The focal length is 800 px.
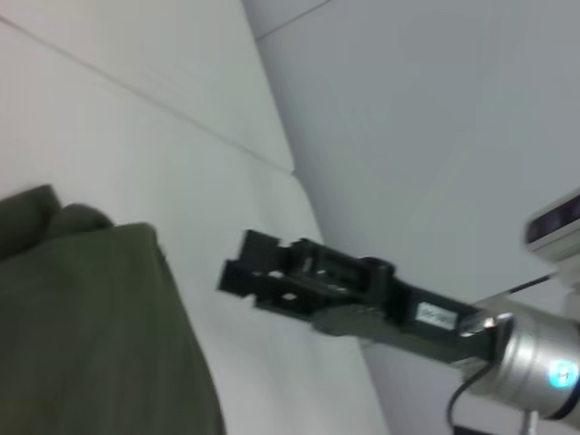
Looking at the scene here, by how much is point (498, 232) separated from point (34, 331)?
1.996 ft

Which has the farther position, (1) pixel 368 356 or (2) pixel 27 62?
(1) pixel 368 356

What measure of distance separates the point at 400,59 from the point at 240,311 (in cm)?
39.5

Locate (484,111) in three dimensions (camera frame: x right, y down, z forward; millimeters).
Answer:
(200, -109, 824)

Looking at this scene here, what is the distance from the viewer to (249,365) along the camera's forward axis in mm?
568

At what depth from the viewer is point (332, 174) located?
0.881 metres

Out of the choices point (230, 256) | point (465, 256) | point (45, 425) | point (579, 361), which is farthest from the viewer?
point (465, 256)

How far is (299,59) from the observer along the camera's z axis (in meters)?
0.910

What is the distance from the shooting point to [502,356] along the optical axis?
0.449 metres

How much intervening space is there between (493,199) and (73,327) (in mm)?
595

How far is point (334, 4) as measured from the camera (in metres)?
0.900

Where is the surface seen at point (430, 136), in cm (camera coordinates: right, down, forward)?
(14.8, -8.5, 84.3)

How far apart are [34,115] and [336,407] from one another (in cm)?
37.6

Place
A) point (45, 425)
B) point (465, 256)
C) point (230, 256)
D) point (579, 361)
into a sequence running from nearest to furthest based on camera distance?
point (45, 425) → point (579, 361) → point (230, 256) → point (465, 256)

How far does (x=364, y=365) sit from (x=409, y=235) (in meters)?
0.144

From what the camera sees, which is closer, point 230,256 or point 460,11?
point 230,256

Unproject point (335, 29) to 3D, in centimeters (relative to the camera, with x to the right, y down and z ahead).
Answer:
(5.1, -21.0, 89.6)

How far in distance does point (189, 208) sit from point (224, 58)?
262 mm

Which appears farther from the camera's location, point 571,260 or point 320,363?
point 320,363

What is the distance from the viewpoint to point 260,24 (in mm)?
933

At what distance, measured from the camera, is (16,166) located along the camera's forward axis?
16.25 inches

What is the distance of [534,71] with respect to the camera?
0.809 metres

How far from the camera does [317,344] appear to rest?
71.0cm
